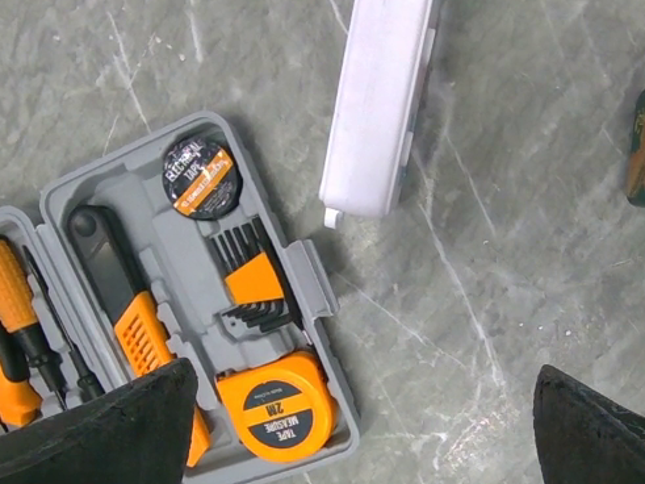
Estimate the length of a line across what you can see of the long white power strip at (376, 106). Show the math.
Physical span: about 3.1 cm
Endpoints: (337, 99), (415, 113)
Span in pixels = sqrt((415 - 337)^2 + (113 - 99)^2) = 79 px
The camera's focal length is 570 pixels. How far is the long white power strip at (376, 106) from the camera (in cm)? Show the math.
Depth = focal length * physical span / span in pixels = 570 * 3.1 / 79 = 22.4 cm
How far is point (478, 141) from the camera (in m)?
0.30
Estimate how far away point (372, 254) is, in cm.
31.9
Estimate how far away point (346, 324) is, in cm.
32.9
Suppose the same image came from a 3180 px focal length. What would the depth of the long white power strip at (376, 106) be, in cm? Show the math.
Depth = focal length * physical span / span in pixels = 3180 * 3.1 / 79 = 124.8 cm
